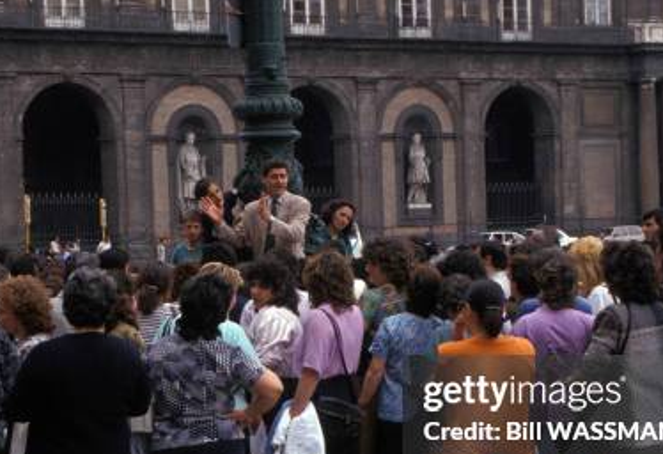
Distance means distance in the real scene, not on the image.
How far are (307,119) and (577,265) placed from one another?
122ft

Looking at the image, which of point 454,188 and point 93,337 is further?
point 454,188

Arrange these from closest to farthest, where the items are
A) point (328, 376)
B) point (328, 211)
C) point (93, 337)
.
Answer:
1. point (93, 337)
2. point (328, 376)
3. point (328, 211)

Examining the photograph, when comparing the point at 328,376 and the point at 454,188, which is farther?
the point at 454,188

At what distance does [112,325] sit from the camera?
372 inches

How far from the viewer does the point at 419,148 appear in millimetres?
47411

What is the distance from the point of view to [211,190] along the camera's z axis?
522 inches

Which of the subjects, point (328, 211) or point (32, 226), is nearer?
point (328, 211)

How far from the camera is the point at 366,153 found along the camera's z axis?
46.4 meters

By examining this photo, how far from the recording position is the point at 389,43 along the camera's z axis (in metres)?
46.5

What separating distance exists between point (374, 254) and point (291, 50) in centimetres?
3437

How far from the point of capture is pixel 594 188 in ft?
166

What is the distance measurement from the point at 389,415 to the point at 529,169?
137 feet

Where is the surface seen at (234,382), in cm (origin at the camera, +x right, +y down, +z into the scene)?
(-54, 87, 905)

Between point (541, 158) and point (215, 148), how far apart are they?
1133cm

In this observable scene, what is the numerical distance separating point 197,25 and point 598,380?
3512 cm

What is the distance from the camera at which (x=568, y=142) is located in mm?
49939

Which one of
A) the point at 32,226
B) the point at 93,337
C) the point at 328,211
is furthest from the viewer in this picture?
the point at 32,226

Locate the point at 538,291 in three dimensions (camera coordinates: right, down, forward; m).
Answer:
(1.45, 0.46, 11.36)

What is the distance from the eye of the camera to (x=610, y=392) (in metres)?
9.80

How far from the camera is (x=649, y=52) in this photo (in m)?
50.1

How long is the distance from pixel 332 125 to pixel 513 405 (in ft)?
126

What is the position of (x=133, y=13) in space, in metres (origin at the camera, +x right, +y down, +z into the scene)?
(-5.26, -5.68, 43.06)
